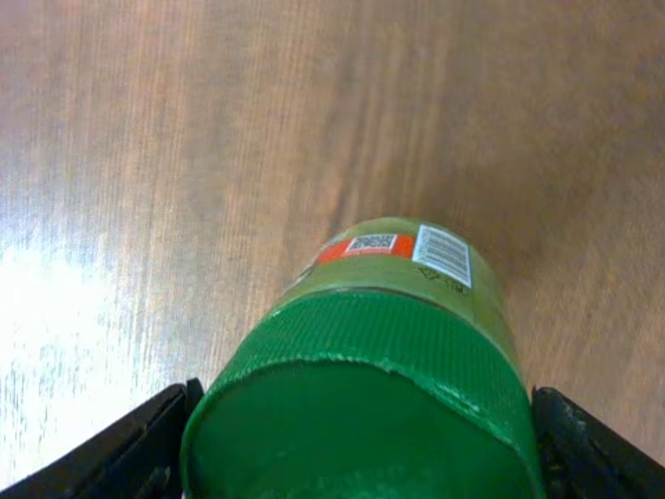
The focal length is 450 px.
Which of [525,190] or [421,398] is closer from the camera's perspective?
[421,398]

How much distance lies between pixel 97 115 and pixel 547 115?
17.5 cm

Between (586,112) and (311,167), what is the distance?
109mm

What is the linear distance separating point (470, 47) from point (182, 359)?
0.564ft

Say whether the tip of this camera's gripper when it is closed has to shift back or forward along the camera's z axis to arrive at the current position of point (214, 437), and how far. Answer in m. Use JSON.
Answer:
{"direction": "back", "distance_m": 0.019}

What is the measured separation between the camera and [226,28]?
0.170m

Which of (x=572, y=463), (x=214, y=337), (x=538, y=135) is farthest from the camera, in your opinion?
(x=214, y=337)

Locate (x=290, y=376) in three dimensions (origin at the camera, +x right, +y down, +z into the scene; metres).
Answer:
(-0.006, 0.020, 0.071)

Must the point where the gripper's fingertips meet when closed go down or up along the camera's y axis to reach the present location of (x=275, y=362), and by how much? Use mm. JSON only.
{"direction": "up", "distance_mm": 17}

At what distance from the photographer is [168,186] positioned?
0.182 metres

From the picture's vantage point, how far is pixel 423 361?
0.070 meters

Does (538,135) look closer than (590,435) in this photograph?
No

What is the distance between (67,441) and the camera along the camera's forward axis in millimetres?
206

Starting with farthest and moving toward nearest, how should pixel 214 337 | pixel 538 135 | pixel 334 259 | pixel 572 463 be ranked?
pixel 214 337 > pixel 538 135 > pixel 334 259 > pixel 572 463

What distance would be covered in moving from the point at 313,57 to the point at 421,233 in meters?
0.089

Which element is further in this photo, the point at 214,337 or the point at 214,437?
the point at 214,337

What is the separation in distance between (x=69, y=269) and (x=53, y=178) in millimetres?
38

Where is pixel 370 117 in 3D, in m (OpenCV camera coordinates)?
(0.015, -0.051, 0.173)

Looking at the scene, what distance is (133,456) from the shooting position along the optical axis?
0.221 feet

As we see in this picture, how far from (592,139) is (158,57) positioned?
17.0 centimetres

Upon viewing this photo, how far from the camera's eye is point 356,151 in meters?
0.175

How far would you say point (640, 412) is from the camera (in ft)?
0.620

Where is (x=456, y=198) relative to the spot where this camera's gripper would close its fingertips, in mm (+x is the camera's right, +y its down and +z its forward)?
(45, -55, 82)

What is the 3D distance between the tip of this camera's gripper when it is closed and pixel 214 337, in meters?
0.112

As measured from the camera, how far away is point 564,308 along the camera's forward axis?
0.598ft

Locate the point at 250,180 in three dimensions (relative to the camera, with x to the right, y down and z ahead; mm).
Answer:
(-32, -27, 180)

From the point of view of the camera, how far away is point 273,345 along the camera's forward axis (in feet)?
0.248
